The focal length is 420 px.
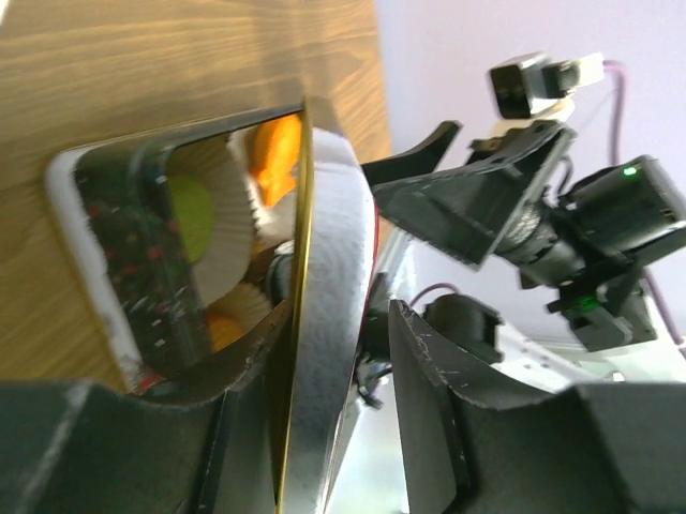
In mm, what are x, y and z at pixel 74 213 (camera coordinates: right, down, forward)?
(-103, -15, 158)

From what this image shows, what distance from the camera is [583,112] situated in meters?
0.58

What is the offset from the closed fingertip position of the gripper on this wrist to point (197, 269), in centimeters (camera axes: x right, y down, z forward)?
(-7.5, -0.9, 6.6)

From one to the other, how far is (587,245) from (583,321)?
70mm

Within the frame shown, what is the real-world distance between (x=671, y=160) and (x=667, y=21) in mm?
177

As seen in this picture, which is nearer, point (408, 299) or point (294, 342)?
point (294, 342)

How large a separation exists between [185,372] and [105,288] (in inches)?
4.24

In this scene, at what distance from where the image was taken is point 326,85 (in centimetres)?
40.4

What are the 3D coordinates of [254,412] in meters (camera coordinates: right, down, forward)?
(-0.017, 0.030, 0.078)

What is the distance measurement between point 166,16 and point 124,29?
1.22 inches

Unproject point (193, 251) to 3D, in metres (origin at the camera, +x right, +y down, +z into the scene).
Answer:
(-0.077, -0.001, 0.211)

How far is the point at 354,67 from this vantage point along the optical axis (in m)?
0.48

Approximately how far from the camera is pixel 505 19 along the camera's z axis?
548 millimetres

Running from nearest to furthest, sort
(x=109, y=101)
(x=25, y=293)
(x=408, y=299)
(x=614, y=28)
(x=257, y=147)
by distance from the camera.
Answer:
1. (x=25, y=293)
2. (x=109, y=101)
3. (x=257, y=147)
4. (x=614, y=28)
5. (x=408, y=299)

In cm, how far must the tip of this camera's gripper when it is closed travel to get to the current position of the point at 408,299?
63.3

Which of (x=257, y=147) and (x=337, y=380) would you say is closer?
(x=337, y=380)

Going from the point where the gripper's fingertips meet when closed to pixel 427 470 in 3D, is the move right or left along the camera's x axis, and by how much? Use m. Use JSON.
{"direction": "right", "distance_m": 0.017}

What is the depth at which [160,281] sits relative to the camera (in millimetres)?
152

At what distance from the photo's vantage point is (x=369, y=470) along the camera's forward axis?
0.52m

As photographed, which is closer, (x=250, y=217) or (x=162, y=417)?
(x=162, y=417)

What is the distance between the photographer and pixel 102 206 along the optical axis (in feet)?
0.49

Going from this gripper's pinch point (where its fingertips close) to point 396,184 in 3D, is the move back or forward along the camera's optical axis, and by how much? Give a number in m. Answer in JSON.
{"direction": "forward", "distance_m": 0.088}

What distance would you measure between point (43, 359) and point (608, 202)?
0.34 metres

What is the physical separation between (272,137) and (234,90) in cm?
4.2

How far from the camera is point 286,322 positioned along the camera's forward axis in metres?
0.12

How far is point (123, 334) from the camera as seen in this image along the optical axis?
6.94 inches

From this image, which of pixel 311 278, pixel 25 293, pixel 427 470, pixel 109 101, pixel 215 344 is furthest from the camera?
pixel 215 344
